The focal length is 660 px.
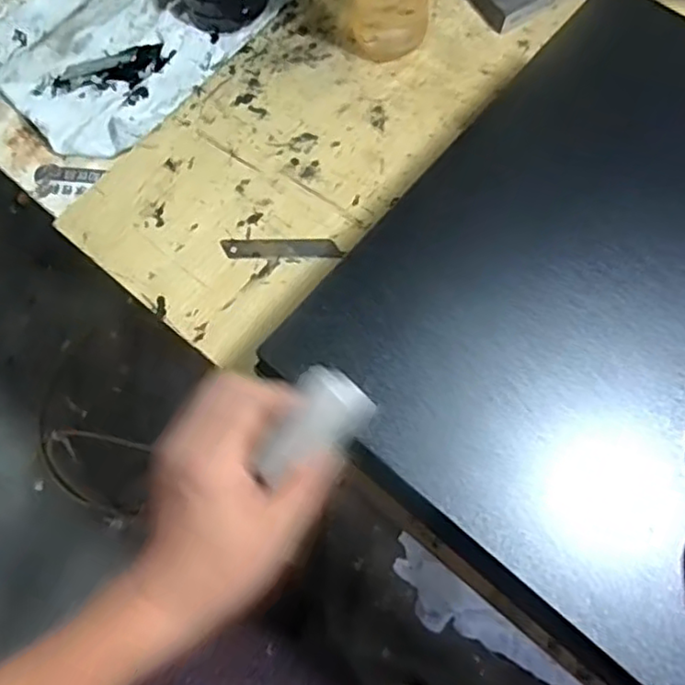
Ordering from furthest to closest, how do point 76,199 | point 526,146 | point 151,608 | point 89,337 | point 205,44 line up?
point 89,337 → point 205,44 → point 76,199 → point 526,146 → point 151,608

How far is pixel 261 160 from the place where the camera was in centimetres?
58.8

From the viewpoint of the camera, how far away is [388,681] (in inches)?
50.77

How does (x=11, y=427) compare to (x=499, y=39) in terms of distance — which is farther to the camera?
(x=11, y=427)

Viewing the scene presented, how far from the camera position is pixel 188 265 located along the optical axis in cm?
55.7

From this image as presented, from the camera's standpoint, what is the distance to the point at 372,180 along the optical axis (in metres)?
0.578

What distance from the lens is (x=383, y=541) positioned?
4.274 feet

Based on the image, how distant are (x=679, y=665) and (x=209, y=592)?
0.241m

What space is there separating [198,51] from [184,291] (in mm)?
262

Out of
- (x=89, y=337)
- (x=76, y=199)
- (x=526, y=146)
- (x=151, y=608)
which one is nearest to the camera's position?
(x=151, y=608)

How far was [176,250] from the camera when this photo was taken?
561 millimetres

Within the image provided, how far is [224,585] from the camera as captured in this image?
1.113 feet

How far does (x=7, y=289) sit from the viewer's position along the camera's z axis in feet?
5.096

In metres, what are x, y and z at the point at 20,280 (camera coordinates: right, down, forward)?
(-0.782, -0.152, 1.555)

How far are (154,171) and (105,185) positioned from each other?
0.047m

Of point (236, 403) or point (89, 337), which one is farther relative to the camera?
point (89, 337)

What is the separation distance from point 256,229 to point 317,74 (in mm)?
173

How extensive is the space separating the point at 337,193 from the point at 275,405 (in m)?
0.275

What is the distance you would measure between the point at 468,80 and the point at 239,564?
1.563 feet

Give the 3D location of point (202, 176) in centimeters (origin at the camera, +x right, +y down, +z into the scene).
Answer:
(-12.8, -15.1, 58.4)

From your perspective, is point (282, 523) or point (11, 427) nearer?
point (282, 523)

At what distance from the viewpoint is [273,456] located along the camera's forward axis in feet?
1.179

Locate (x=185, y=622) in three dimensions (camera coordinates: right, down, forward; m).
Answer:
(-0.081, 0.141, 0.336)
